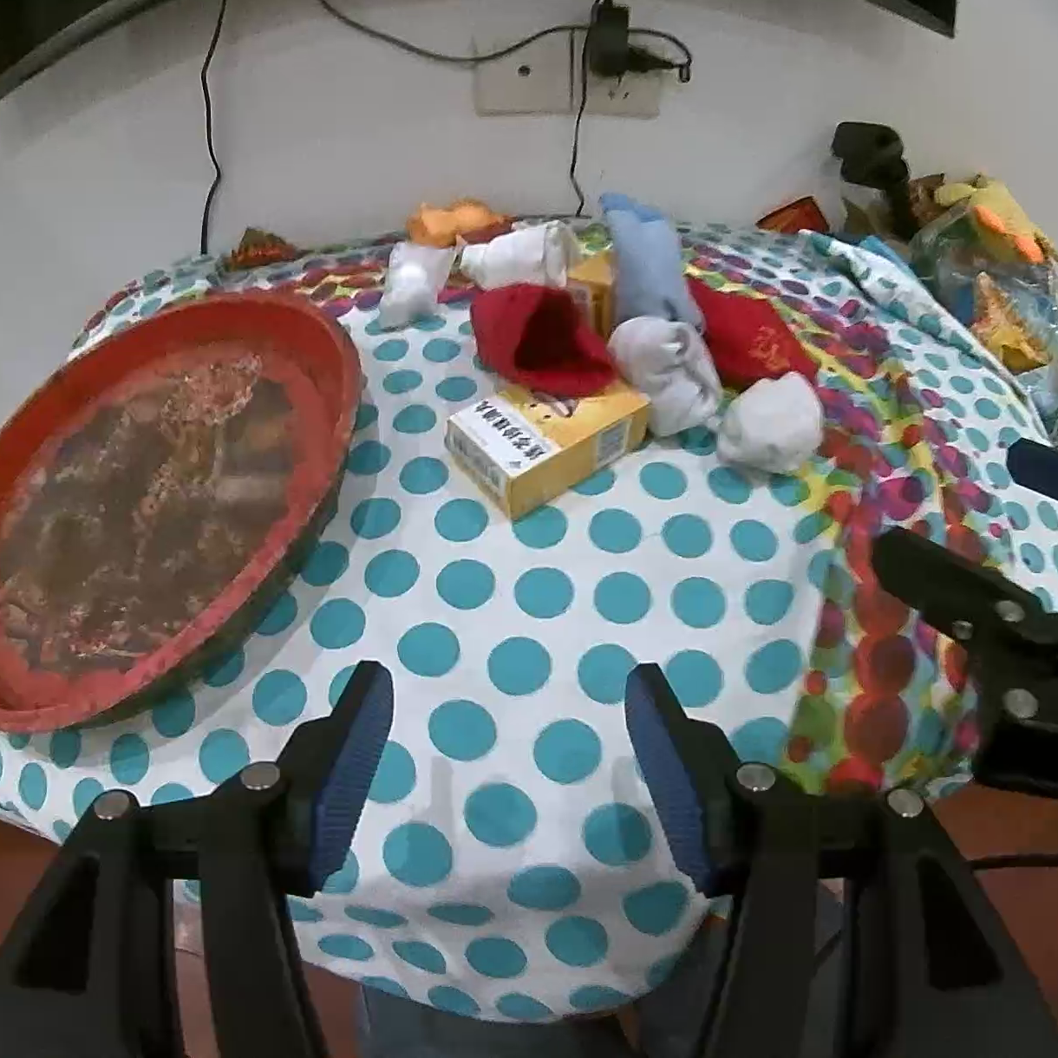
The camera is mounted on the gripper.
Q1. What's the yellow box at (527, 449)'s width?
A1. 5.0 centimetres.

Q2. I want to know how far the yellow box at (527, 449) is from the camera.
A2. 22.9 centimetres.

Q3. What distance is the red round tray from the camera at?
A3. 24.1 centimetres.

